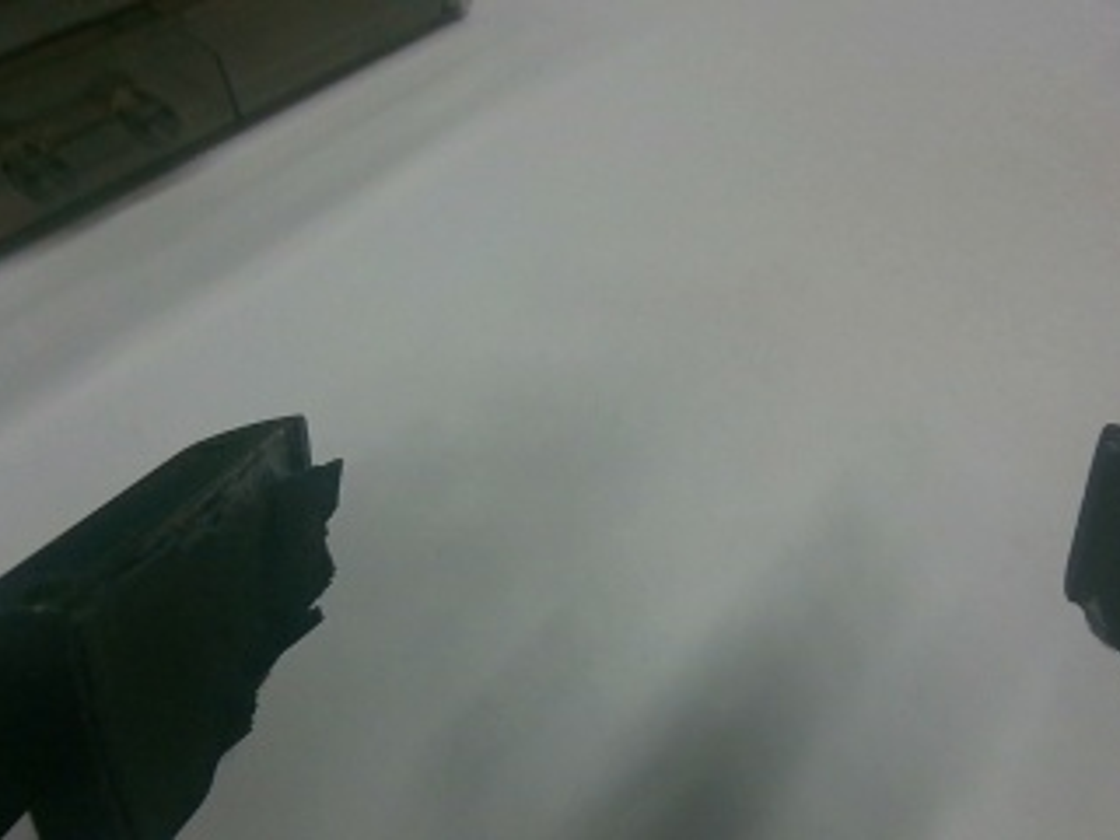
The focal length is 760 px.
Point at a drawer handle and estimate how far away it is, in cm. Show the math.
Pixel: (26, 145)
Edges: (2, 172), (155, 95)
Size in pixels = sqrt((155 - 2)^2 + (172 - 95)^2) = 171 px
Physical size: about 3.5 cm
Distance from the camera = focal length * physical size / size in pixels = 760 * 3.5 / 171 = 15.6 cm
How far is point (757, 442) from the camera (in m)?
0.164
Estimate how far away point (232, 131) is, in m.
0.192
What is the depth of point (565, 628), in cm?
13.9
